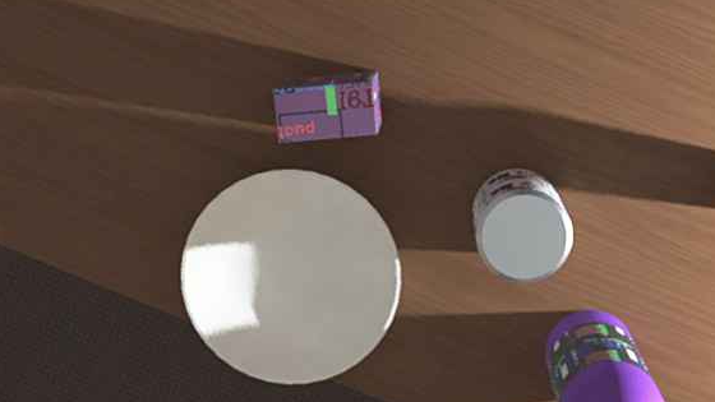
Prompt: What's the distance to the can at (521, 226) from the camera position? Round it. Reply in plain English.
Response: From where the picture was taken, the can at (521, 226) is about 105 centimetres away.

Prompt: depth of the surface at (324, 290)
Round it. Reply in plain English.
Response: The photo places the surface at (324, 290) at a depth of 118 centimetres.

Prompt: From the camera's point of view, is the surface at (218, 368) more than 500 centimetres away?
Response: No.

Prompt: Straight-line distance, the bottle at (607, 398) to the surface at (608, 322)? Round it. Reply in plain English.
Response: Measured point to point, the bottle at (607, 398) and the surface at (608, 322) are 18 centimetres apart.

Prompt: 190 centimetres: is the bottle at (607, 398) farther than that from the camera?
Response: No.

